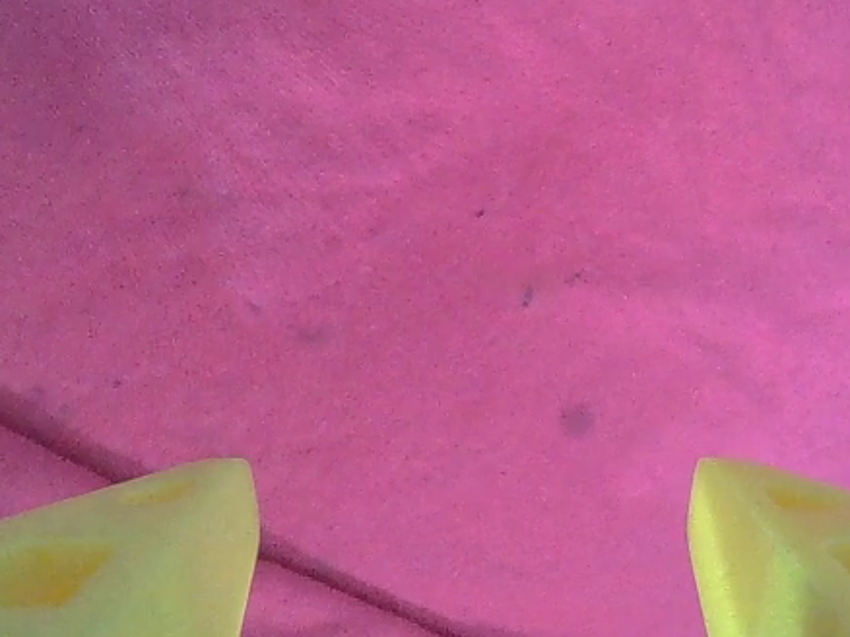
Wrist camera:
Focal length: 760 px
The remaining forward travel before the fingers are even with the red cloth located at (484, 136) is 8.0 cm.
